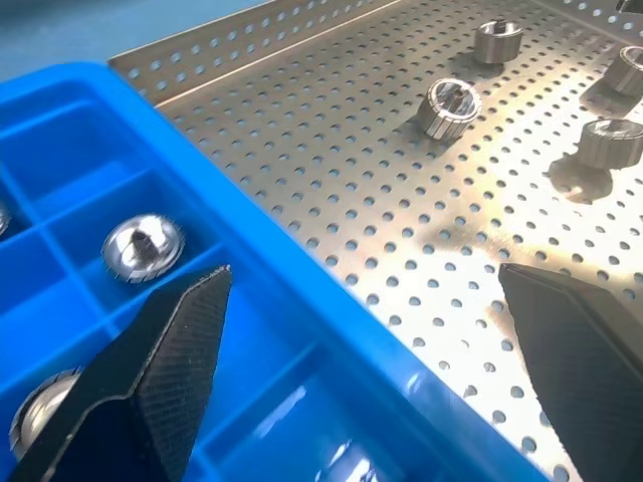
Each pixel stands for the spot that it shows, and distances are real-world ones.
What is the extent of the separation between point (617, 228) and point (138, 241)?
264 millimetres

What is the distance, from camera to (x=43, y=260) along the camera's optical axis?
0.546ft

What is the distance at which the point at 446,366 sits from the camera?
18.0cm

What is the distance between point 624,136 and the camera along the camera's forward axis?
9.31 inches

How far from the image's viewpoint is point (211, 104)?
0.267 m

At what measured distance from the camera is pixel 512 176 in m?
0.255

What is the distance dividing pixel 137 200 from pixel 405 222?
14.0 centimetres

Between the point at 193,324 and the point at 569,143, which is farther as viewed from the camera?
the point at 569,143

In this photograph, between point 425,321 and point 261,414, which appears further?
point 425,321

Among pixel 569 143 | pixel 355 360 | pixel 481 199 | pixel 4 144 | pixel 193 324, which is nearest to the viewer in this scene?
pixel 193 324

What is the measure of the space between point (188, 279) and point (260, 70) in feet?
0.815

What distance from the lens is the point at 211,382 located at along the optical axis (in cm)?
8.6

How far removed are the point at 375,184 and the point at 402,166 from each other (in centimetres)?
2.5

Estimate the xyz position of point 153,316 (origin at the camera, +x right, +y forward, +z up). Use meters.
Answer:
(-0.031, 0.071, -0.013)

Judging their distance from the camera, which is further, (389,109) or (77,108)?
(389,109)

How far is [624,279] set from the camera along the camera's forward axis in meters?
0.212

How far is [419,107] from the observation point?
26.7cm

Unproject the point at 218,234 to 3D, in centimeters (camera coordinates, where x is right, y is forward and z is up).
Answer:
(-4.1, 15.6, 0.4)

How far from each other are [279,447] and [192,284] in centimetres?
9.8

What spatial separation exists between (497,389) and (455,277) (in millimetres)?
58

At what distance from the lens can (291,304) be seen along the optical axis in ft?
0.450

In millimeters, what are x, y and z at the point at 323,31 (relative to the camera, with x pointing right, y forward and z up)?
(0, 324, 177)

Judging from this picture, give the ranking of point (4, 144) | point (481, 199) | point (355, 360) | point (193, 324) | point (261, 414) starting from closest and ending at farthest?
point (193, 324), point (355, 360), point (261, 414), point (4, 144), point (481, 199)
